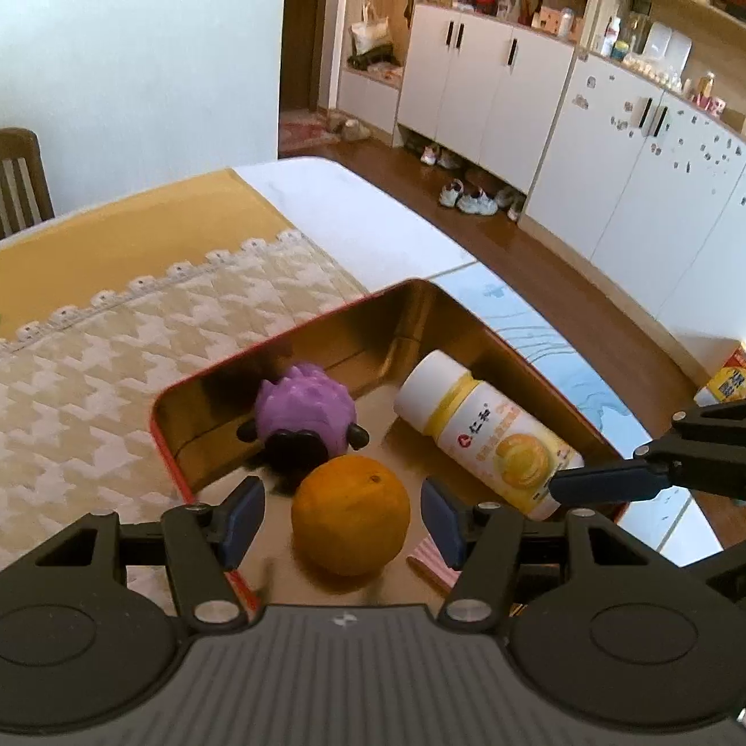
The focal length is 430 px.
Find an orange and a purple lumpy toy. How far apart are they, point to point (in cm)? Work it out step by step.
Orange: pixel (352, 508), depth ≈ 16.9 cm
Purple lumpy toy: pixel (304, 400), depth ≈ 20.4 cm
Difference in the image plane ≈ 4.8 cm
Depth difference = 20.4 − 16.9 = 3.5 cm
Distance = √(difference in the image plane² + depth difference²) = √(4.8² + 3.5²) = 5.9 cm
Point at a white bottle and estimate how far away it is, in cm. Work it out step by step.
Position in the image: (477, 426)
Opposite edges: (463, 466), (513, 402)
Span in the image = √((513 − 463)² + (466 − 402)²) = 81 px
Actual span ≈ 4.2 cm
Depth = focal length × actual span / span in the image = 430 × 4.2 / 81 = 22.3 cm
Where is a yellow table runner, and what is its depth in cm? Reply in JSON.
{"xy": [104, 247], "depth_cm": 34.6}
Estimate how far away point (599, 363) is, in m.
1.37
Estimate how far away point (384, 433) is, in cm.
25.8
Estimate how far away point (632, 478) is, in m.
0.14
